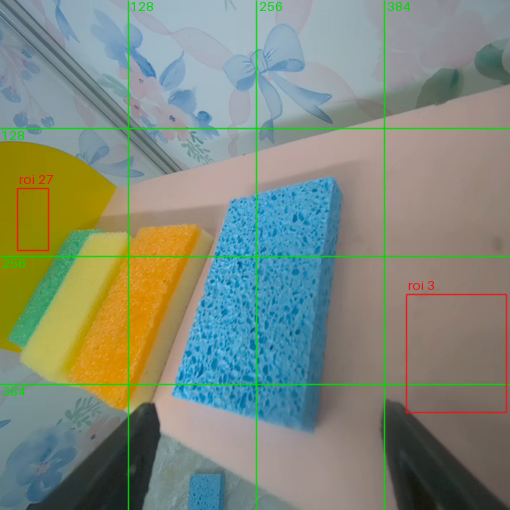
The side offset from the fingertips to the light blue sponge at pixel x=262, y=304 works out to 0.2 centimetres left.
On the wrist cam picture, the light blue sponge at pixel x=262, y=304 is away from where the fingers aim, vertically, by 0.1 centimetres up.
